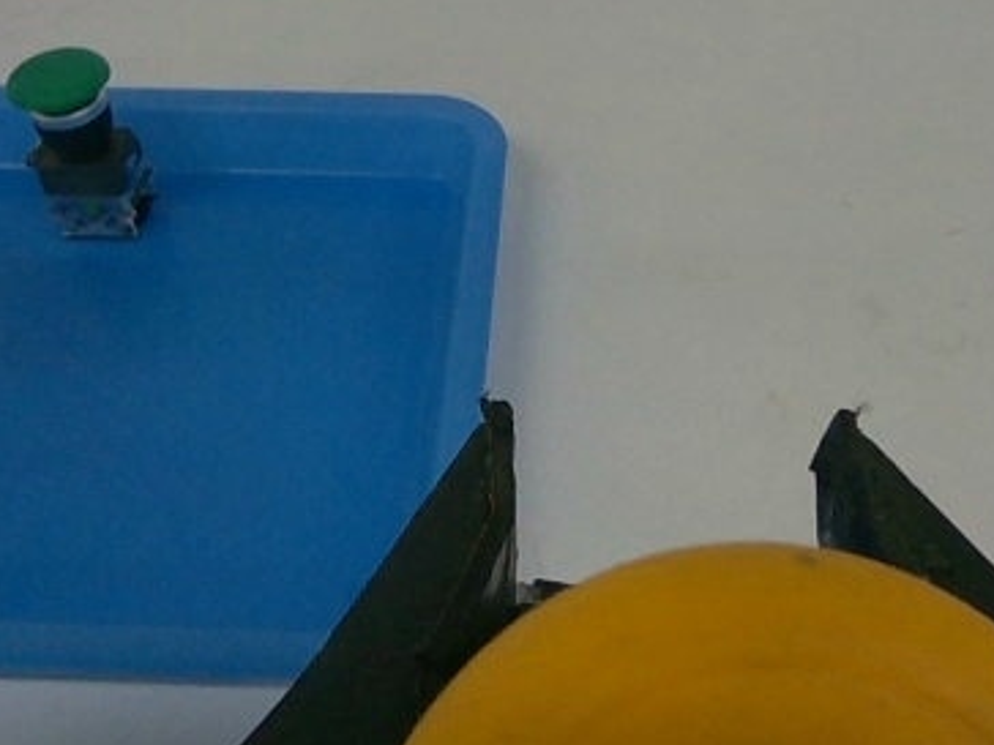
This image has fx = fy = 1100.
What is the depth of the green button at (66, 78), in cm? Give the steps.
Actual span ≈ 3.6 cm
Opposite edges: (11, 97), (107, 65)
Span in the image = √((107 − 11)² + (97 − 65)²) = 101 px
Distance = focal length × actual span ÷ span in the image = 1100 × 3.6 ÷ 101 = 39.2 cm
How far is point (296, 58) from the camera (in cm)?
55.9
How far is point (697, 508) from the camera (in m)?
0.370
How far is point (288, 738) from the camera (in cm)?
6.3
